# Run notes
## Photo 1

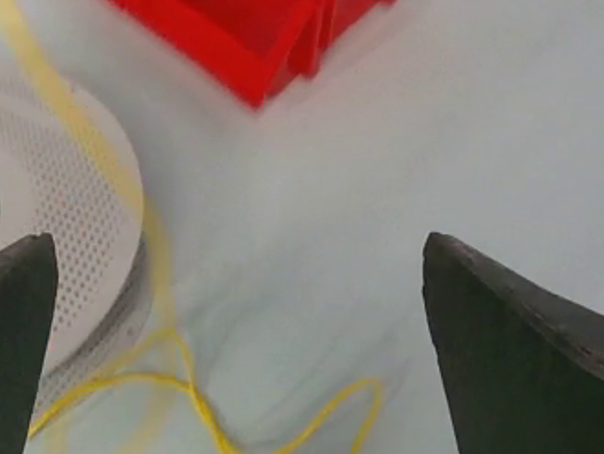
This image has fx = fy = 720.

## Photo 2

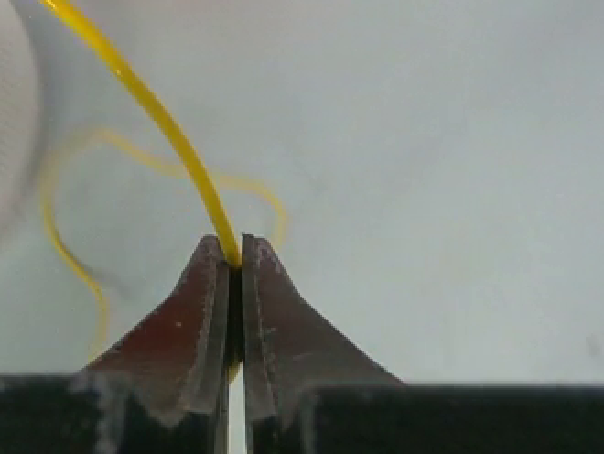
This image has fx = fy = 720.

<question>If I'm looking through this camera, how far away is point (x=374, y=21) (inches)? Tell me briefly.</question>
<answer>It's roughly 18.7 inches from the lens.</answer>
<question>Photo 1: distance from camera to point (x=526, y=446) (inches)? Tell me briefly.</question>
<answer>That's 4.0 inches.</answer>
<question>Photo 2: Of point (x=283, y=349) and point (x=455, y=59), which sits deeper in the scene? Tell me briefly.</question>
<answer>Point (x=455, y=59) is deeper.</answer>
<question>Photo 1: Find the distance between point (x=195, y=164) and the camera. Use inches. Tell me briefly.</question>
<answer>Looks like 17.5 inches.</answer>
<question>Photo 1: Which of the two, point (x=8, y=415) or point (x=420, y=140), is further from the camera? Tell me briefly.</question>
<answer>Looks like point (x=420, y=140).</answer>
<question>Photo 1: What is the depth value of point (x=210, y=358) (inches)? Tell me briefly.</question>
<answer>Roughly 15.4 inches from the viewpoint.</answer>
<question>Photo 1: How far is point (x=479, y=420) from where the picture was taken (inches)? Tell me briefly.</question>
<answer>Point (x=479, y=420) sits about 4.8 inches away.</answer>
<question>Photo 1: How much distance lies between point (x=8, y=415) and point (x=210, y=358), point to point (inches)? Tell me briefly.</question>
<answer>Somewhere around 10.8 inches.</answer>
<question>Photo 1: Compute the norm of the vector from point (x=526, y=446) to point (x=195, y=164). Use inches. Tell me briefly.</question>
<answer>I get 14.2 inches.</answer>
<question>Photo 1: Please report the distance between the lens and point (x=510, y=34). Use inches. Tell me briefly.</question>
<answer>Its depth is about 19.9 inches.</answer>
